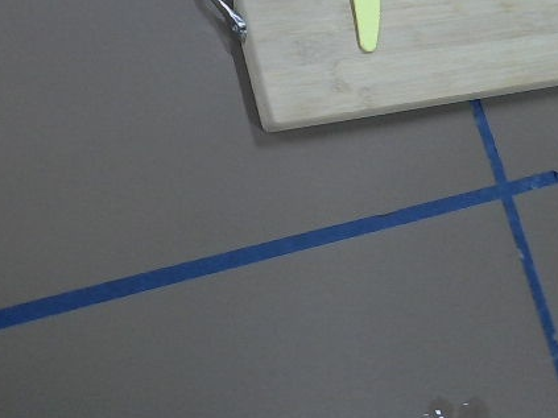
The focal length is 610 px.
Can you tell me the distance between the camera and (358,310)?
382mm

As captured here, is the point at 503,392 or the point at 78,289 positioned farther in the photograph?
the point at 503,392

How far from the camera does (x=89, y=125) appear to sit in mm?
338

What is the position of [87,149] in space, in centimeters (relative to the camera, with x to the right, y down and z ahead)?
(-10.7, -3.3, 33.6)

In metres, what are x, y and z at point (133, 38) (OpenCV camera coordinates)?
(-0.086, -0.101, 0.355)

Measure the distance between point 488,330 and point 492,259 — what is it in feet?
0.154

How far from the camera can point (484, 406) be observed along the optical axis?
404mm

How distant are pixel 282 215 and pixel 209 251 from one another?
0.168ft

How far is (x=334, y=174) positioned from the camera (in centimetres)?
39.0

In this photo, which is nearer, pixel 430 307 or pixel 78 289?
pixel 78 289

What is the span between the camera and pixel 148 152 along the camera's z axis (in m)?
0.348

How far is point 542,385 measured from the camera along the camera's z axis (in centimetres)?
42.3

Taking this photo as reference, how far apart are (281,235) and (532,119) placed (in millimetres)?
217

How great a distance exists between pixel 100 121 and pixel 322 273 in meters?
0.159

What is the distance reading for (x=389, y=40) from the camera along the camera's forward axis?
40.2 cm

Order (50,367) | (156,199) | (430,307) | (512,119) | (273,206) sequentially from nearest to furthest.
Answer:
(50,367), (156,199), (273,206), (430,307), (512,119)

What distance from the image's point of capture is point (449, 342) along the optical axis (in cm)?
40.2

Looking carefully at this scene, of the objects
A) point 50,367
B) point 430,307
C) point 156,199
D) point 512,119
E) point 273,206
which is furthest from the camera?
point 512,119

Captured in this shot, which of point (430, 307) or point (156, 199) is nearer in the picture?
point (156, 199)

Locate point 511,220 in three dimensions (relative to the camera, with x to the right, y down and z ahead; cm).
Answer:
(15.9, 0.8, 43.5)

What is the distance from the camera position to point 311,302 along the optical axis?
372mm

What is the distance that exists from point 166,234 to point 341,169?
0.392 ft

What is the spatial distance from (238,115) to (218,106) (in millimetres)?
14
